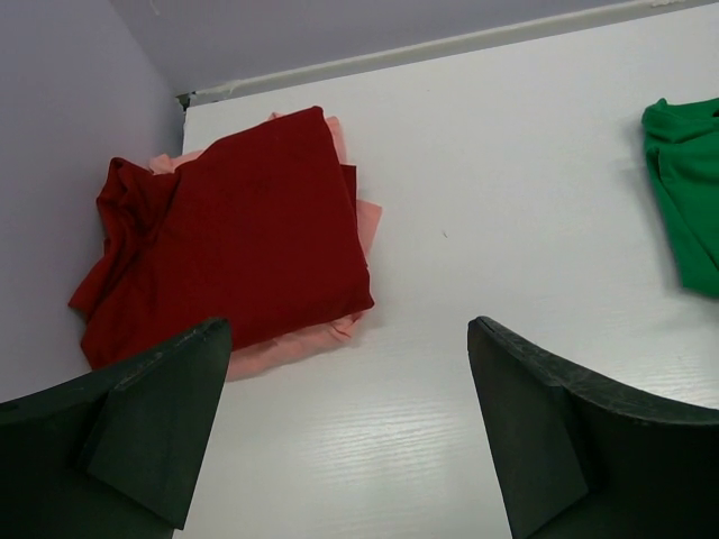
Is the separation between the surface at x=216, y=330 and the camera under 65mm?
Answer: No
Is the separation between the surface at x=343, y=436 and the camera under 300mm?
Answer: No
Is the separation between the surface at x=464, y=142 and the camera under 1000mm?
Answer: Yes
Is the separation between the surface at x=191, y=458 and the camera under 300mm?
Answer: Yes
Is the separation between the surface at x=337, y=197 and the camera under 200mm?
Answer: No
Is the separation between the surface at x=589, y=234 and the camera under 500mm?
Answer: Yes
